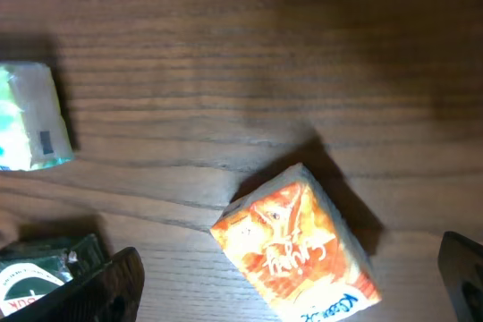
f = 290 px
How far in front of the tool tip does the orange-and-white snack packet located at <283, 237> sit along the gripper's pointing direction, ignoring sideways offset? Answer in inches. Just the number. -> 1.3
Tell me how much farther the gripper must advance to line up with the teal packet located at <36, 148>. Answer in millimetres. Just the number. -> 61
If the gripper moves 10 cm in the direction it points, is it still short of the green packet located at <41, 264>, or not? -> no
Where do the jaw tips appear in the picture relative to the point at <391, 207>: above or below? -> below
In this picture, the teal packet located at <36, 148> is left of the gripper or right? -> left
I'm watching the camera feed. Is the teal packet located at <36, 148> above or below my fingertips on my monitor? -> above
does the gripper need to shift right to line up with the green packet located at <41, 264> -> no
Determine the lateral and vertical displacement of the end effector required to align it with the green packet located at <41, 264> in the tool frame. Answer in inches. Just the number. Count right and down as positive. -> (-5.4, 2.0)
